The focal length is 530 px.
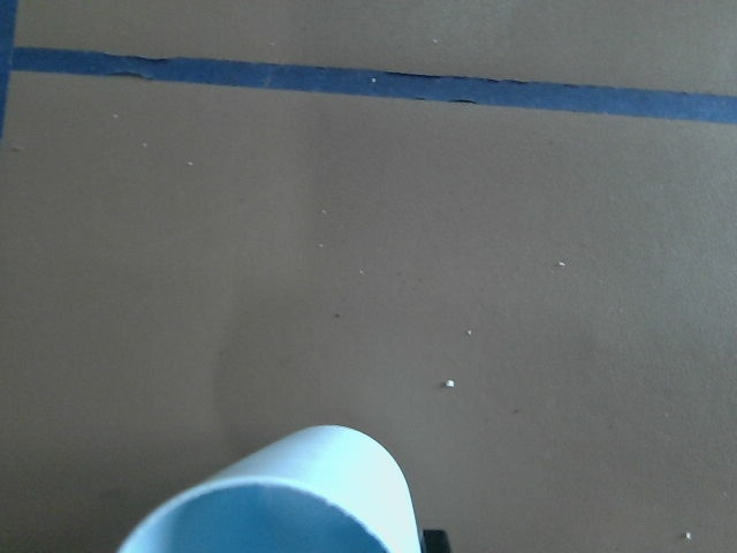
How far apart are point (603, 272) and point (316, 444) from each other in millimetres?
121

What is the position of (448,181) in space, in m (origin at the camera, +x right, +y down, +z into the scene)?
(0.030, -0.036, 0.204)

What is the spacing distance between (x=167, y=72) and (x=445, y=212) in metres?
0.124

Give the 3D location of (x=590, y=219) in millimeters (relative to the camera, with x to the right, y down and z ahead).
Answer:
(82, -21, 199)

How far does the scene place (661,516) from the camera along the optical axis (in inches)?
7.67

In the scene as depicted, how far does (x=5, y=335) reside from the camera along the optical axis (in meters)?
0.216

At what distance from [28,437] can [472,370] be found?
18.0cm

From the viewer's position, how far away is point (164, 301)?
8.31 inches

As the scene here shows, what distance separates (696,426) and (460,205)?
4.67 inches

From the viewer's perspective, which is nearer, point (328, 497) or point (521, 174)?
point (328, 497)

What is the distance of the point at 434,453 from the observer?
0.202 metres

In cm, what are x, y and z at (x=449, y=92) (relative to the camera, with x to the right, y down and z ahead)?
(3.1, -7.0, 20.4)

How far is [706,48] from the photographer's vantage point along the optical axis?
0.647 feet

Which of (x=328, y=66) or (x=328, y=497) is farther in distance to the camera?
(x=328, y=66)

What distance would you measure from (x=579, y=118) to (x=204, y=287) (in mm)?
158

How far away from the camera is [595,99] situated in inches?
7.87

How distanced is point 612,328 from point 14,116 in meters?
0.252

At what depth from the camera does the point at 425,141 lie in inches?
8.06

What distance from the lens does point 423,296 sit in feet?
0.667

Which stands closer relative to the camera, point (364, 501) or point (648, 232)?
point (364, 501)

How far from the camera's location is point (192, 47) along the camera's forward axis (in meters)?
0.213
